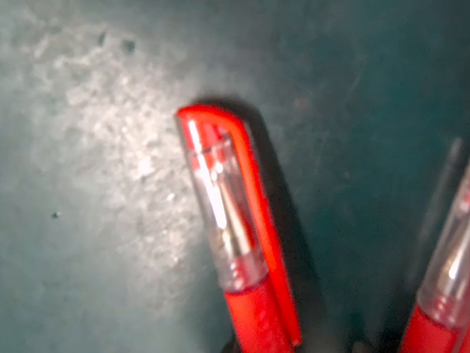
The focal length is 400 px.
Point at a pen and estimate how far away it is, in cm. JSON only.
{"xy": [215, 134], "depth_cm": 8.0}
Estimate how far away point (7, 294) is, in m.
0.10
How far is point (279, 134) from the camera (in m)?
0.09
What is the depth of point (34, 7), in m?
0.08
